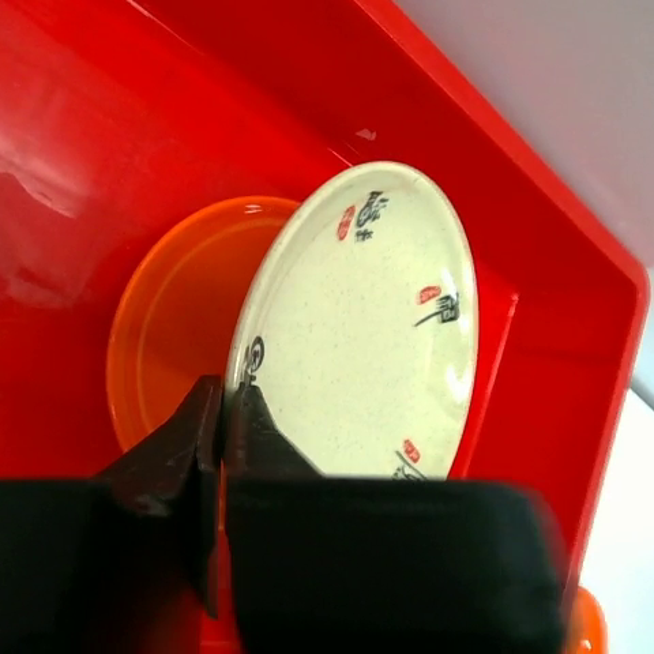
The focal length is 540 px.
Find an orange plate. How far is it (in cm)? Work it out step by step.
Location: (179, 307)
Endpoints: (122, 448), (232, 200)
Apparent size = √((232 - 122)² + (448 - 200)²) = 271 px
Real size ≈ 11.5 cm
Distance from the camera = focal length × real size / apparent size = 540 × 11.5 / 271 = 22.9 cm
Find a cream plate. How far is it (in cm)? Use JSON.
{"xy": [354, 339], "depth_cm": 19.7}
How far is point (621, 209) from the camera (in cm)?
26.9
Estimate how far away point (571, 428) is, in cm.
31.0
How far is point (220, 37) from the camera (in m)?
0.22
